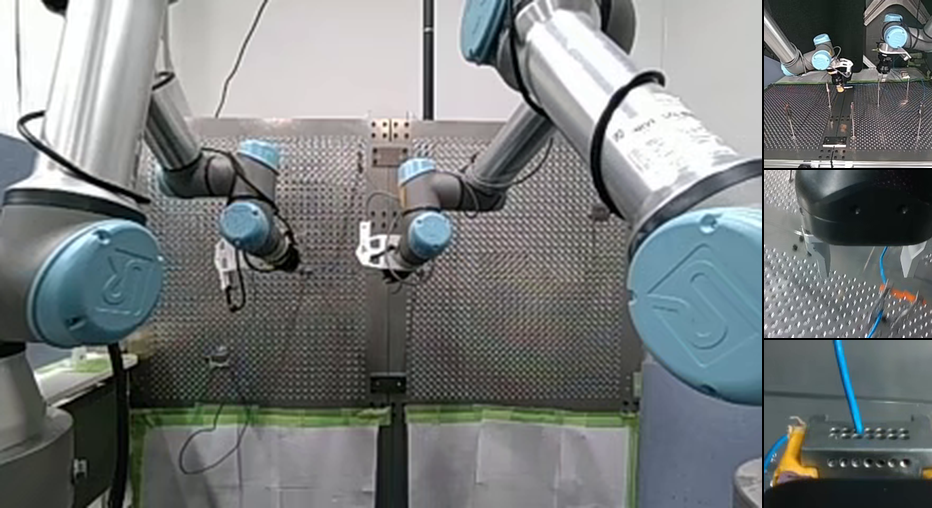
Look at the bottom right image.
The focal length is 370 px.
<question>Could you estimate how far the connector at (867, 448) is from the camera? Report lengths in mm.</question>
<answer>115 millimetres.</answer>
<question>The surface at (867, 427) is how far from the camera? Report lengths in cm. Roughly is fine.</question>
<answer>12 centimetres.</answer>
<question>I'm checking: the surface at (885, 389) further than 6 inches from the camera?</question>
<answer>Yes.</answer>
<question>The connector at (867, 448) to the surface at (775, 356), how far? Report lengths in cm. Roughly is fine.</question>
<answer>20 centimetres.</answer>
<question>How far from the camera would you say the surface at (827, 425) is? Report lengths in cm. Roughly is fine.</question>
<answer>13 centimetres.</answer>
